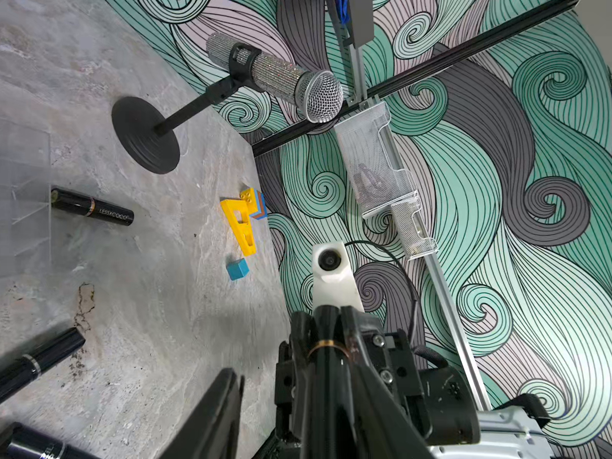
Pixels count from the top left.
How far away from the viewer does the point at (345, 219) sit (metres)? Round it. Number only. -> 0.80
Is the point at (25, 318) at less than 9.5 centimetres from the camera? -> No
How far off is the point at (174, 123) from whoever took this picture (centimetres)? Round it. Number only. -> 39
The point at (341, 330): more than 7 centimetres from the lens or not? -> Yes
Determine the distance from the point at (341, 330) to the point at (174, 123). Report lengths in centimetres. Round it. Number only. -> 39
